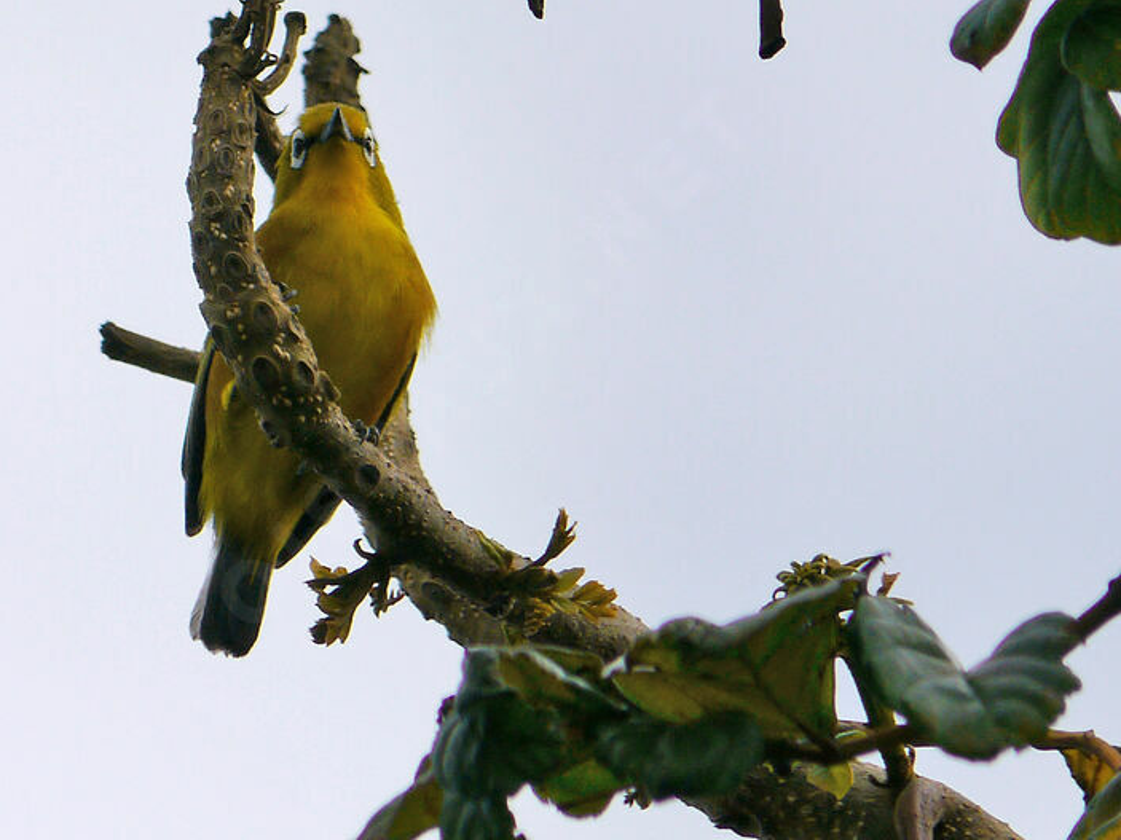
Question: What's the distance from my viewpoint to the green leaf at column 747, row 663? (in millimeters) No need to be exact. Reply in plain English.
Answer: 295 mm.

